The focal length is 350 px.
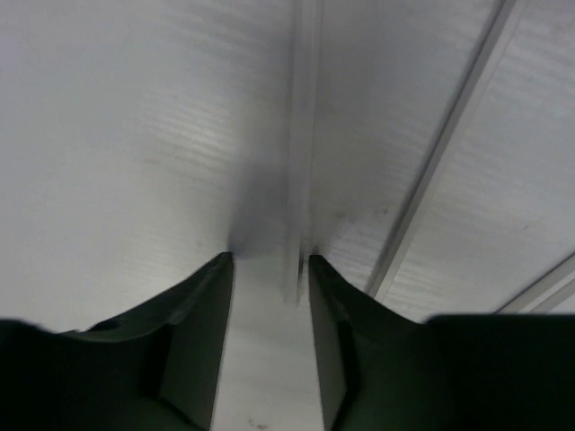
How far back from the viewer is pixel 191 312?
0.277ft

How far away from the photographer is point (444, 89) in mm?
105

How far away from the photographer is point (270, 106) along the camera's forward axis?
4.40 inches

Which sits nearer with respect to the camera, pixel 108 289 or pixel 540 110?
pixel 540 110

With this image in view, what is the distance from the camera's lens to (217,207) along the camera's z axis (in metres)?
0.136

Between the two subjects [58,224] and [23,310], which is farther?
[23,310]

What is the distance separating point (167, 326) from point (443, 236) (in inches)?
4.25

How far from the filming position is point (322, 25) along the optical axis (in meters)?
0.098

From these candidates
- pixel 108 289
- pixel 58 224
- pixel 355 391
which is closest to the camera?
pixel 355 391

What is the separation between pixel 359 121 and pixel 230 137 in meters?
0.043

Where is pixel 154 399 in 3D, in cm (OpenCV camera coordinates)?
(-2.4, 3.3, 6.4)

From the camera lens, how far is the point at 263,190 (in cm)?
13.0

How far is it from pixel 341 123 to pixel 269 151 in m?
0.026

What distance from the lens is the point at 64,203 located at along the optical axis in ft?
0.463

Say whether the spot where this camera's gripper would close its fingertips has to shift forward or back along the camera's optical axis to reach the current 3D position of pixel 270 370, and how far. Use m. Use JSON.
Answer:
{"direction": "forward", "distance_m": 0.050}

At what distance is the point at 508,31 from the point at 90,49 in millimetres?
121

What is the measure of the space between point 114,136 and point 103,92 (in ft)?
0.050

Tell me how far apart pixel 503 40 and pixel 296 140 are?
6.5 cm

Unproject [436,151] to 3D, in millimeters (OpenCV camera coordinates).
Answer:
(51, -23, 116)

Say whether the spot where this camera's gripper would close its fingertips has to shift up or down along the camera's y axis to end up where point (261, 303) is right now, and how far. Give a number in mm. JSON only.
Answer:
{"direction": "down", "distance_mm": 22}

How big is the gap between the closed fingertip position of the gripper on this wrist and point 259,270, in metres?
0.009

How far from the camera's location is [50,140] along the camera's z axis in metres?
0.125

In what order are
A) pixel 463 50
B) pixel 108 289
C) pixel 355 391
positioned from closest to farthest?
pixel 355 391
pixel 463 50
pixel 108 289

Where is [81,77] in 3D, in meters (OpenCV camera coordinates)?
(-0.065, -0.046, 0.112)

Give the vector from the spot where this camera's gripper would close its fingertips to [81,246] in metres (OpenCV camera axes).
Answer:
(-0.085, -0.006, 0.005)

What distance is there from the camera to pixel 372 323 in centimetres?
7.6
